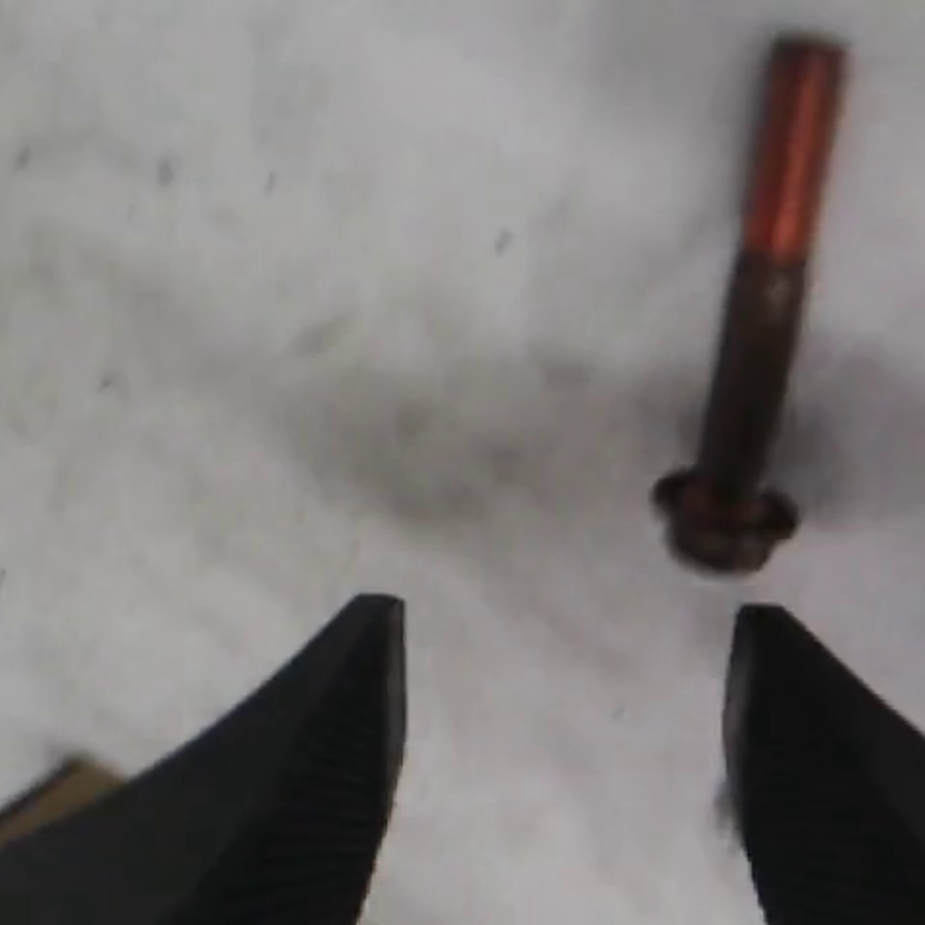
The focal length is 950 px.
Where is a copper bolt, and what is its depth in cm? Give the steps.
Position in the image: (729, 521)
Opposite edges: (719, 571), (775, 42)
Apparent span = √((775 - 719)² + (571 - 42)²) = 532 px
Real span ≈ 7.0 cm
Depth = focal length × real span / apparent span = 950 × 7.0 / 532 = 12.5 cm
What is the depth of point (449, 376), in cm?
16.0
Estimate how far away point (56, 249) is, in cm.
18.8
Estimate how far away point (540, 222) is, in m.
0.141
